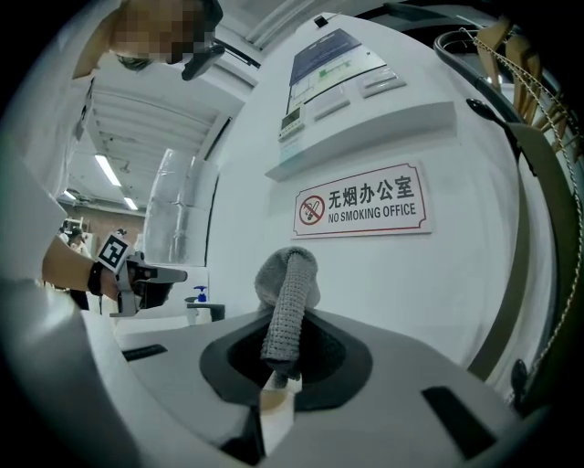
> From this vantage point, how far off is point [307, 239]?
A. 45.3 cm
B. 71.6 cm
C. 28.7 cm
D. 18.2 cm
C. 28.7 cm
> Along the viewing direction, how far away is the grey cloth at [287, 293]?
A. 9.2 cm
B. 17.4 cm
A. 9.2 cm
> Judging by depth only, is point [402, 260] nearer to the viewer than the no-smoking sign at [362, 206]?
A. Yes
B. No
A. Yes
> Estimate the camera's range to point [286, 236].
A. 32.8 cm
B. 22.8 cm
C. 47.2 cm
A. 32.8 cm
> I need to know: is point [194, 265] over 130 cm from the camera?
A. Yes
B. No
B. No
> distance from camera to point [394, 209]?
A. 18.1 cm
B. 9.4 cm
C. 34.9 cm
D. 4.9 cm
A. 18.1 cm
